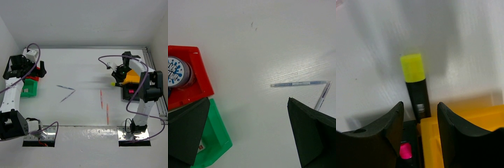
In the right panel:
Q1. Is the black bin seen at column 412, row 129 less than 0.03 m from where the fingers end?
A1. No.

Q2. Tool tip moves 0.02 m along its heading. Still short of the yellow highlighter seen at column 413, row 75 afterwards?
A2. Yes.

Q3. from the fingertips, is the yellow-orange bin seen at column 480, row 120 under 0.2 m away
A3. Yes.

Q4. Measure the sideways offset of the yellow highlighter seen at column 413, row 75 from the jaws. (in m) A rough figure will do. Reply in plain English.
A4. Just about 0.01 m to the left.

